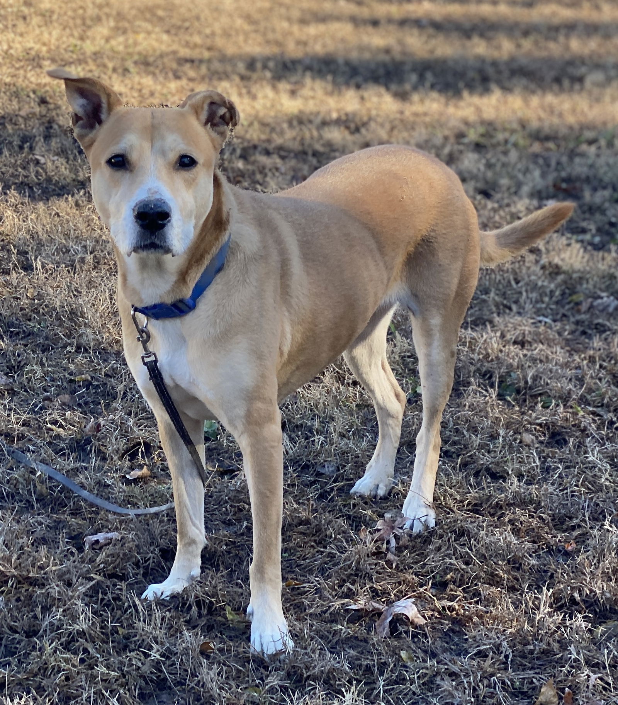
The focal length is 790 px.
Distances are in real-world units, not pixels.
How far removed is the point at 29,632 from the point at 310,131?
6698 mm

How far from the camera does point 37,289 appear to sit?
528cm

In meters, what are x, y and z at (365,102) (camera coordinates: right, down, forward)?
(0.73, -3.23, 10.26)

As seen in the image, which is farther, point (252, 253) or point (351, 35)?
point (351, 35)

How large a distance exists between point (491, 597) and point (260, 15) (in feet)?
40.5

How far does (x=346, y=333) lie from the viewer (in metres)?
3.74

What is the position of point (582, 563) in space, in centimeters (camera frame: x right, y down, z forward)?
(127, 98, 369)

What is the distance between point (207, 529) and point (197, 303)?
1.38 metres

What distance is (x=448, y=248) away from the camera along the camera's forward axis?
13.5 feet

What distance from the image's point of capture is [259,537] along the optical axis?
316cm

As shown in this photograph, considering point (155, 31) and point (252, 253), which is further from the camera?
point (155, 31)

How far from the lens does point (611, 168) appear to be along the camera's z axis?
9.12 meters

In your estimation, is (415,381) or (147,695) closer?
(147,695)

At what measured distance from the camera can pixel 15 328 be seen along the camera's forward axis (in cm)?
503

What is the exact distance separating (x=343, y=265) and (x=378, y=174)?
0.61 meters

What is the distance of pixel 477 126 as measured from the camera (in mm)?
9898

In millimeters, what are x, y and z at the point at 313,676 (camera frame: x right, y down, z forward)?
(19, 1262, 3088)

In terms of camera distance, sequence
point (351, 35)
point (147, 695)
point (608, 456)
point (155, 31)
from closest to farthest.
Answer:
1. point (147, 695)
2. point (608, 456)
3. point (155, 31)
4. point (351, 35)

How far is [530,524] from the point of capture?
159 inches

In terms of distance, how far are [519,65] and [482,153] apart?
4.94m

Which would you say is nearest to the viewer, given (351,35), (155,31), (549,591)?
(549,591)

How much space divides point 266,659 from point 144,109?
219cm

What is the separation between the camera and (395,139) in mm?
8992
